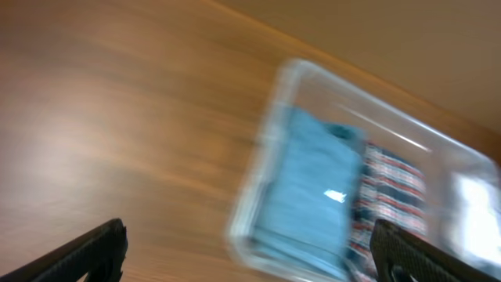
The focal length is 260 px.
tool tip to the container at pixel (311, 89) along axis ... 31 cm
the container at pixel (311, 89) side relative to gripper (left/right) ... right
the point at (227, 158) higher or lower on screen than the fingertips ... higher
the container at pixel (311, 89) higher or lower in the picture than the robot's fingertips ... higher
